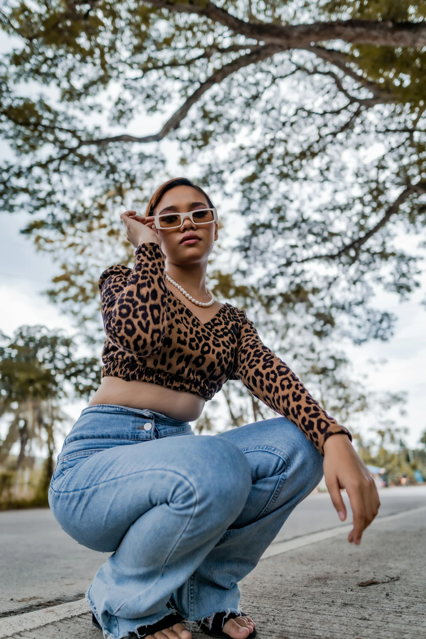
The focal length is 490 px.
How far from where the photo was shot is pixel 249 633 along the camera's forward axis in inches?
54.0

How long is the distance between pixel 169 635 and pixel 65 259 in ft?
34.3

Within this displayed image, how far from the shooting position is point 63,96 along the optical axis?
6.55m

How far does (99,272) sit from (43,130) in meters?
5.56

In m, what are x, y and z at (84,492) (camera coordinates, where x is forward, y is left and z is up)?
(1.26, 0.33, -0.45)

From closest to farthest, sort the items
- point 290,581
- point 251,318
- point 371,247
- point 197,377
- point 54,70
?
point 197,377 → point 290,581 → point 54,70 → point 371,247 → point 251,318

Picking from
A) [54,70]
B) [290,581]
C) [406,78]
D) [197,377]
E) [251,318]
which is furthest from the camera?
[251,318]

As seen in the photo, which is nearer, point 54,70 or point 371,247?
point 54,70

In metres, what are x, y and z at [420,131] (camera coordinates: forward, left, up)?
(6.30, -2.69, 2.43)

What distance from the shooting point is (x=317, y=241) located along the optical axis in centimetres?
721

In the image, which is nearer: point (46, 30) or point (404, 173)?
point (46, 30)

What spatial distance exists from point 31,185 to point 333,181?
4.39 metres

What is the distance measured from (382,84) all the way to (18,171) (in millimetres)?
4623

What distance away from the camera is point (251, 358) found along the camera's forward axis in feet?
5.49

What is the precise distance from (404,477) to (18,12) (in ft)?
92.5

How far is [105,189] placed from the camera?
7.08 metres

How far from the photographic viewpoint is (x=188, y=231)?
175 centimetres

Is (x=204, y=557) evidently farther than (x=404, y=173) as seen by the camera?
No

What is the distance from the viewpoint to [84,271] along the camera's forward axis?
11164 millimetres

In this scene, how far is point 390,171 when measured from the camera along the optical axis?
7.08 metres

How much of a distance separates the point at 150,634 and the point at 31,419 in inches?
450

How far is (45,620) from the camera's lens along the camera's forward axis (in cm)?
157

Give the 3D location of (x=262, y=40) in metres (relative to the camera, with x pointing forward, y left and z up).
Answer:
(4.71, -0.48, 2.70)
